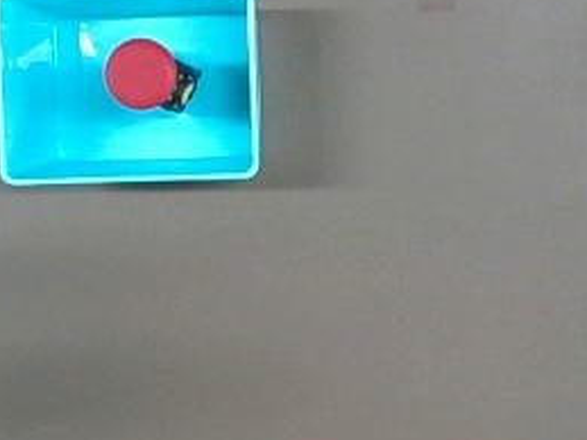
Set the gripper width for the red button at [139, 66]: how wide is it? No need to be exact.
approx. 38mm
